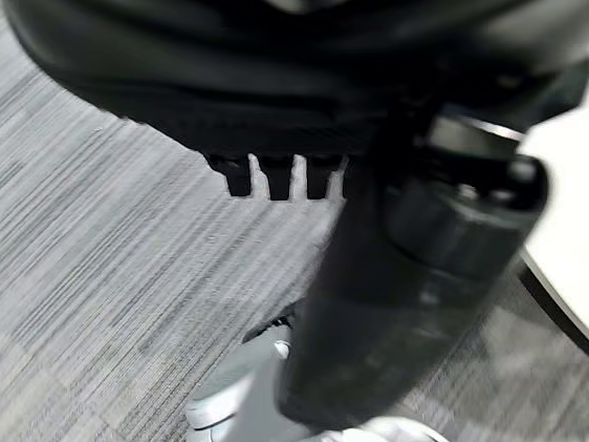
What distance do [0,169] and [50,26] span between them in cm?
91.1

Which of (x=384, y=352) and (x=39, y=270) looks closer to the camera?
(x=384, y=352)

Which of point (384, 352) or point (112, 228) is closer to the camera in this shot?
point (384, 352)

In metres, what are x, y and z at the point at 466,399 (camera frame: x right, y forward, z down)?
(0.321, 0.563, 0.332)

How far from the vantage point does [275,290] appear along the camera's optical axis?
62.5 centimetres

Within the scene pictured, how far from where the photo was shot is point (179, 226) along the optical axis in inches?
26.17

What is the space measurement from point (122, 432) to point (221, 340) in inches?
9.17

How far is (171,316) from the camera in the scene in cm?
61.3

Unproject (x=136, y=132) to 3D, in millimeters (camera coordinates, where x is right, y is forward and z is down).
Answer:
(-349, 734, -193)

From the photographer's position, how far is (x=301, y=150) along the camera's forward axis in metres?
0.068

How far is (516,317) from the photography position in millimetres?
605

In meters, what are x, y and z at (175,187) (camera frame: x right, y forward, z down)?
(-0.251, 0.690, -0.069)

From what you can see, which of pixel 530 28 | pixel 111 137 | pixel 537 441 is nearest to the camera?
pixel 530 28

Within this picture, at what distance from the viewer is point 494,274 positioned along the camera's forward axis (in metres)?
0.050

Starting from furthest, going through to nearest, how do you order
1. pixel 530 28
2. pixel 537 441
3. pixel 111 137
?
1. pixel 111 137
2. pixel 537 441
3. pixel 530 28

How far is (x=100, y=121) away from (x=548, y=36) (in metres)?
0.870

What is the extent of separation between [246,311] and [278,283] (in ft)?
0.264

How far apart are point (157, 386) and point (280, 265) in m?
0.319

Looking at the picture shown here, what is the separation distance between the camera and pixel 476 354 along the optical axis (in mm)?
586

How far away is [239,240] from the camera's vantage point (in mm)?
654

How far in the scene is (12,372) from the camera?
58.8cm

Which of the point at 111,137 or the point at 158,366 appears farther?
the point at 111,137

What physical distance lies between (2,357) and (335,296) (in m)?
0.810
